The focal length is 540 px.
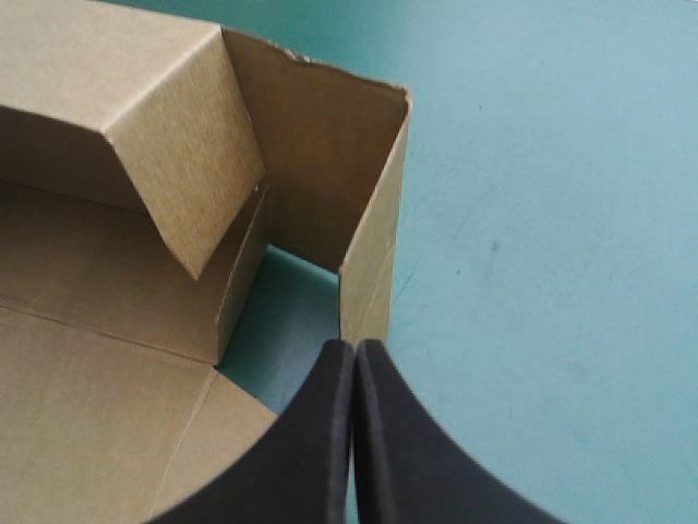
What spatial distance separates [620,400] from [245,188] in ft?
0.904

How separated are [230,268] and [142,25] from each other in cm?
19.9

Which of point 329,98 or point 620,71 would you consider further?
point 620,71

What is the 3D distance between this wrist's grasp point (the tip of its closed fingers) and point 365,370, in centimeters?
2.2

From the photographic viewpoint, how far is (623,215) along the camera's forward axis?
0.430m

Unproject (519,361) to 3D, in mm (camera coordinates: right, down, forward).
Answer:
(117, 85, 368)

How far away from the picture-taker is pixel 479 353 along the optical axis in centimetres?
37.1

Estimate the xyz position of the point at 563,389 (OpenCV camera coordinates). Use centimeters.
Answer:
(14.2, 10.1, 35.8)

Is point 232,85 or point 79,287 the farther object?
point 79,287

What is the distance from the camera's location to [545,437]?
0.343 metres

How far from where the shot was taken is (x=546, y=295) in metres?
0.394

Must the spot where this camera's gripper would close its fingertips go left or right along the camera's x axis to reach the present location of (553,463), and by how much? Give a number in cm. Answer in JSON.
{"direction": "right", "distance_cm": 12.6}

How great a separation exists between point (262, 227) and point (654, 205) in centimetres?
31.2

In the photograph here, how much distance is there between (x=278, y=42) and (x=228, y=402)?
0.356 m

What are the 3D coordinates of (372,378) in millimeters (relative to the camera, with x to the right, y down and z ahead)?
(5, 26, 99)

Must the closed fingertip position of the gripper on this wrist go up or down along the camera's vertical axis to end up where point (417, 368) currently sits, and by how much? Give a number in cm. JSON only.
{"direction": "down", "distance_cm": 5.7}

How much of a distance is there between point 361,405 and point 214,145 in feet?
0.626

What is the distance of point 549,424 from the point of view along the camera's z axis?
347 mm

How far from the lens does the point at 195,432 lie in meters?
0.342

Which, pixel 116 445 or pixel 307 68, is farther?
pixel 116 445

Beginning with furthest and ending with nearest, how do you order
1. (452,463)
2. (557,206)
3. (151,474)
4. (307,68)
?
(557,206) → (151,474) → (307,68) → (452,463)

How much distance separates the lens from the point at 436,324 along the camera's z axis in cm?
38.2

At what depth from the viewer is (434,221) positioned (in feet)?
1.404

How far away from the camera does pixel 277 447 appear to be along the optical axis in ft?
0.252

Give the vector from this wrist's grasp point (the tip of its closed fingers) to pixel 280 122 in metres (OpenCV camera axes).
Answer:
(-0.035, -0.089, 0.149)

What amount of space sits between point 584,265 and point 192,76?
0.314 metres

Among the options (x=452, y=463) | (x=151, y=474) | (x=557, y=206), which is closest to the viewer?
(x=452, y=463)
